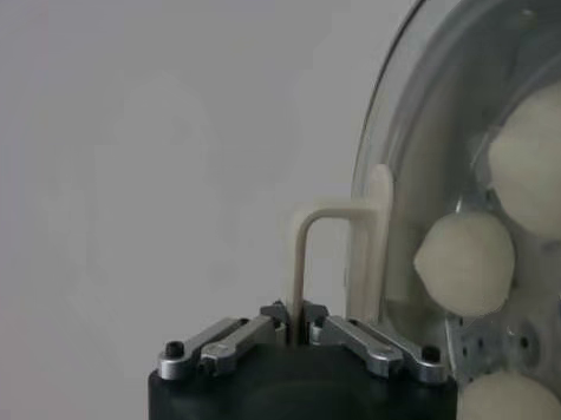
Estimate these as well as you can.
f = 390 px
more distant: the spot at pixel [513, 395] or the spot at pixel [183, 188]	The spot at pixel [183, 188]
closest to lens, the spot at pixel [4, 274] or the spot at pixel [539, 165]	The spot at pixel [539, 165]
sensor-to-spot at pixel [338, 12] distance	47.2cm
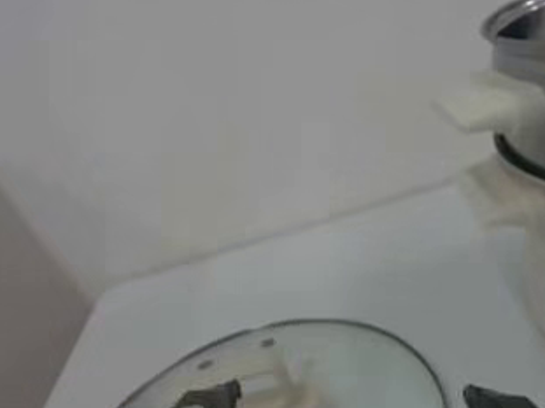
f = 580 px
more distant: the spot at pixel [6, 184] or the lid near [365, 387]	The spot at pixel [6, 184]
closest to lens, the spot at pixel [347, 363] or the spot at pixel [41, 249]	The spot at pixel [347, 363]
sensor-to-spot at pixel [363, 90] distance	64.8cm
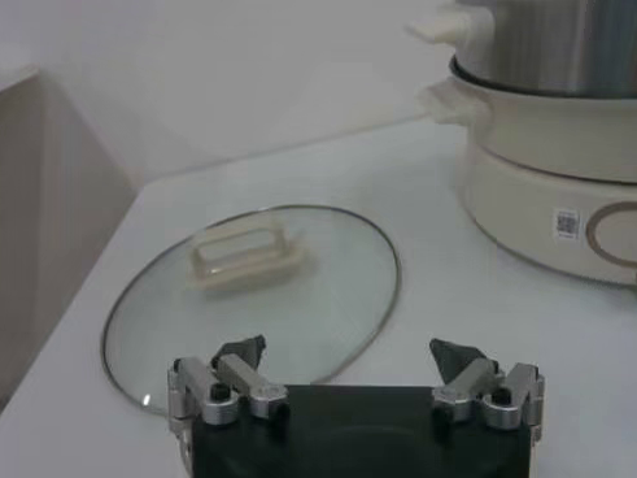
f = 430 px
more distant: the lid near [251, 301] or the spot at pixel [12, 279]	The spot at pixel [12, 279]
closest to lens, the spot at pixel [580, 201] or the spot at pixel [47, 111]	The spot at pixel [580, 201]
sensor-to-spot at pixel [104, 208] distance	73.7cm
